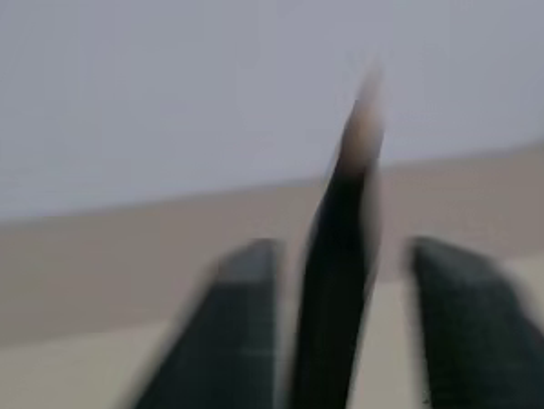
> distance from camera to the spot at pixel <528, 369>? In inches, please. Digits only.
2.7
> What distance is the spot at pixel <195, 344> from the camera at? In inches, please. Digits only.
2.9
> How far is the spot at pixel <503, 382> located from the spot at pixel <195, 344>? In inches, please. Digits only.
1.2
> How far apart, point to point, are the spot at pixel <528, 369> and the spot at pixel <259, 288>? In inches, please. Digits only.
1.2
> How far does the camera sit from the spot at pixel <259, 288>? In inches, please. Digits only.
3.2
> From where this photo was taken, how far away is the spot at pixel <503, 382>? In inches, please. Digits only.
2.7
